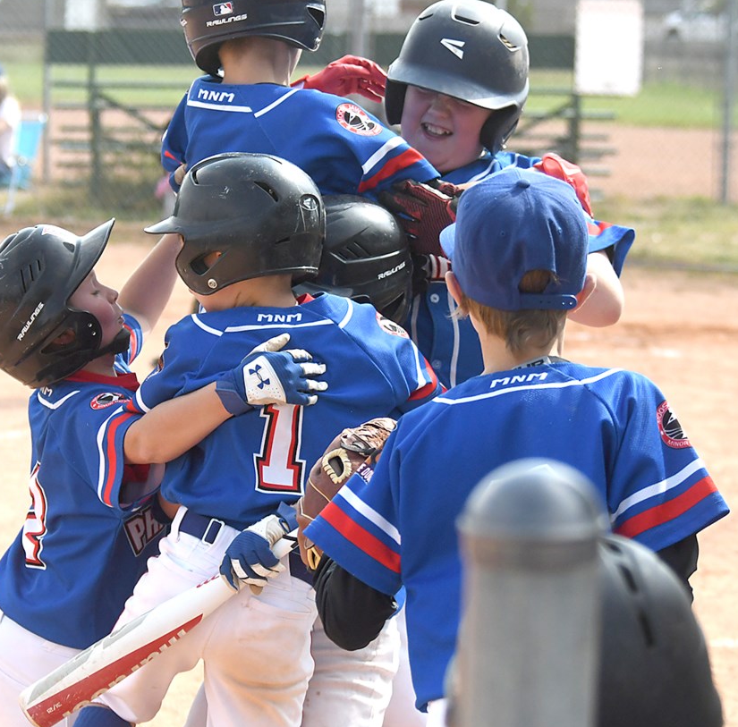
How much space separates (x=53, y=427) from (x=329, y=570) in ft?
4.95

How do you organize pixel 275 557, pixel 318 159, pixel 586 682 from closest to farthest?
pixel 586 682 → pixel 275 557 → pixel 318 159

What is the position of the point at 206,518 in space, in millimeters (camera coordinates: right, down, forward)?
(-344, 327, 5527)

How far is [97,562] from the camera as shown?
5944 mm

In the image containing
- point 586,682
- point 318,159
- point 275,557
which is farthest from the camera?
point 318,159

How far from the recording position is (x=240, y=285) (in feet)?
18.4

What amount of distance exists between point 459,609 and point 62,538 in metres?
1.88

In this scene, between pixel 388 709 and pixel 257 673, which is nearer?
pixel 257 673

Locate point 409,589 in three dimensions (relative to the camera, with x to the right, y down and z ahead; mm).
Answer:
(69, 388, 4492)

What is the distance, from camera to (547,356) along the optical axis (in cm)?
456

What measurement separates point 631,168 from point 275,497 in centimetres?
3866

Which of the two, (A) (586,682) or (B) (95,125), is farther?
(B) (95,125)

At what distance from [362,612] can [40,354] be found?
163cm

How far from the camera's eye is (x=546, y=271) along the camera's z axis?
442 centimetres

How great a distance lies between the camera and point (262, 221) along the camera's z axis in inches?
214

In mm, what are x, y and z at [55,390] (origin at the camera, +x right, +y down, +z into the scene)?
(-732, 63, 6112)

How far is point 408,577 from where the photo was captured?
14.7 feet

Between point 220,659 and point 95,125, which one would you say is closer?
point 220,659

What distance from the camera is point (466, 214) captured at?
4.47 meters

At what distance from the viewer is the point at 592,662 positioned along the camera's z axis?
7.02 ft

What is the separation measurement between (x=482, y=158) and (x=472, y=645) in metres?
4.68

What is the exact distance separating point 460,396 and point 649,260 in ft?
73.3

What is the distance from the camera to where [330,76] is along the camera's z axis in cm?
681
